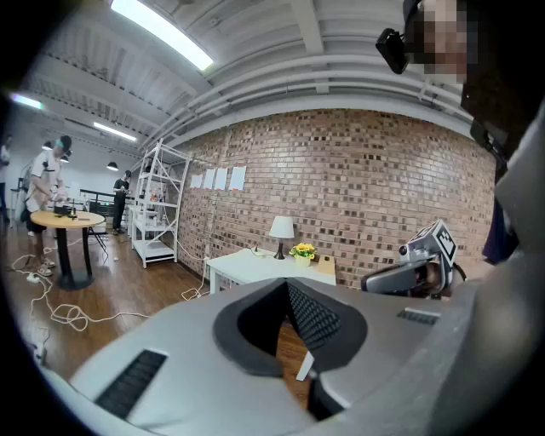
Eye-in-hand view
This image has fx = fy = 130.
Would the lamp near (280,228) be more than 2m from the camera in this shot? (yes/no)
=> no
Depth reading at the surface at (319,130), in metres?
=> 1.16m
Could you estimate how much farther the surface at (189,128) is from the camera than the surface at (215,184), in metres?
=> 0.55m
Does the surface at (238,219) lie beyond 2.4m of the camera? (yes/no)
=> no
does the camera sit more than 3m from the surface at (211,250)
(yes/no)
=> no
